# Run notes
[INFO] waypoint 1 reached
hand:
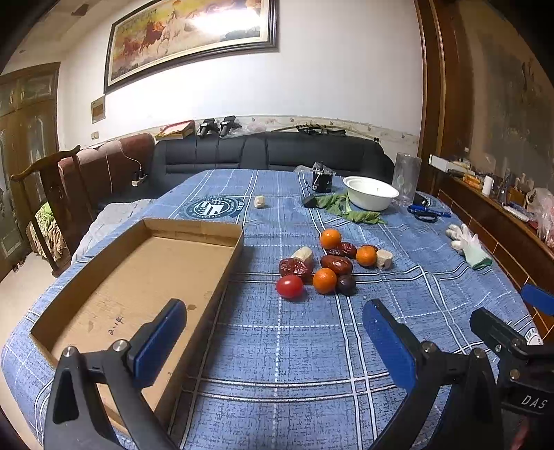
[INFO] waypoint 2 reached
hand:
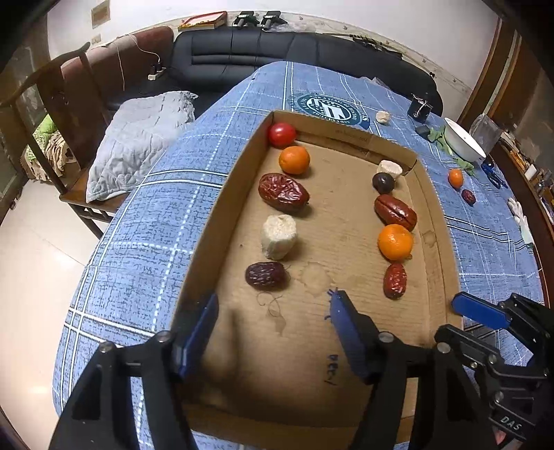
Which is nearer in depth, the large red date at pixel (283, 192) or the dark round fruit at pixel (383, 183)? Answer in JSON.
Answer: {"value": "large red date"}
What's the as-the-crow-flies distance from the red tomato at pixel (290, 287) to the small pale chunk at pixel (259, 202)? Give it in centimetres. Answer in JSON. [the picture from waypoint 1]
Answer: {"value_cm": 26.4}
